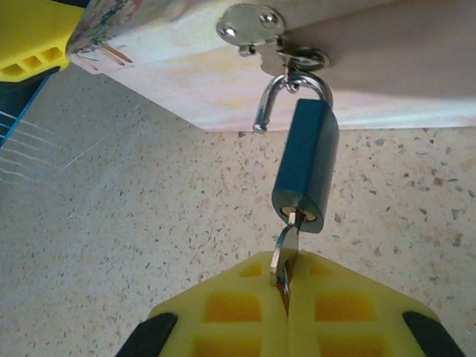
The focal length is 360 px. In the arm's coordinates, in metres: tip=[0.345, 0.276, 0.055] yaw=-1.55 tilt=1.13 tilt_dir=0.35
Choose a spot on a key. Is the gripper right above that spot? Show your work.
Key: at (284, 251)
Going straight down, the gripper lands at: (365, 296)
Error right in the image: about 0.009 m, after correcting for the viewing angle (in raw pixels, the point is left of the landing spot)
Error up in the image: about 0.001 m
Image right, in the arm's axes = (cos(yaw), sin(yaw)) = (cos(-1.55), sin(-1.55)) = (0.021, -1.000)
Image up, in the arm's axes = (-sin(yaw), cos(yaw)) = (1.000, 0.021)
Move = error right * image right + error up * image up = 0.009 * (0.021, -1.000) + 0.001 * (1.000, 0.021) = (0.001, -0.009) m
New position = tip + move = (0.345, 0.276) + (0.001, -0.009) = (0.346, 0.267) m
Length of the move = sqrt(0.001^2 + (-0.009)^2) = 0.009 m
Lined up (within 0.02 m)? 0.009 < 0.02, so yes
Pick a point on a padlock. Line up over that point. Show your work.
Padlock: at (305, 163)
Going straight down, the gripper lands at: (365, 296)
Error right in the image: about 0.017 m, after correcting for the viewing angle (in raw pixels, the point is left of the landing spot)
Error up in the image: about 0.019 m
Image right, in the arm's axes = (cos(yaw), sin(yaw)) = (cos(-1.55), sin(-1.55)) = (0.021, -1.000)
Image up, in the arm's axes = (-sin(yaw), cos(yaw)) = (1.000, 0.021)
Move = error right * image right + error up * image up = 0.017 * (0.021, -1.000) + 0.019 * (1.000, 0.021) = (0.019, -0.017) m
New position = tip + move = (0.345, 0.276) + (0.019, -0.017) = (0.364, 0.259) m
Length of the move = sqrt(0.019^2 + (-0.017)^2) = 0.025 m
Lined up before the move (within 0.02 m)? 0.025 >= 0.02, so no
